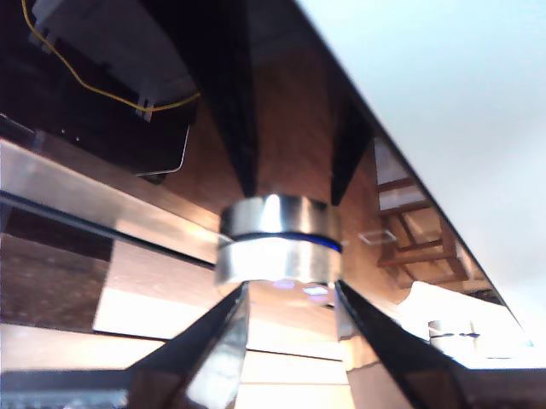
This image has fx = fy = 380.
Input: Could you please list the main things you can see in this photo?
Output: Dark gripper fingers, a silvery cylindrical object, a yellow wire, wooden furniture, a white surface
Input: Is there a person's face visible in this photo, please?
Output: No, there isn't.
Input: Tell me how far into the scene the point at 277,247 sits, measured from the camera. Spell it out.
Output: four inches
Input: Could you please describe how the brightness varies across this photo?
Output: The lighting is very uneven, with washed-out white areas on the right and deep shadow at the upper left.
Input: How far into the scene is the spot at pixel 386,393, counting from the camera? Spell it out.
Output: three inches
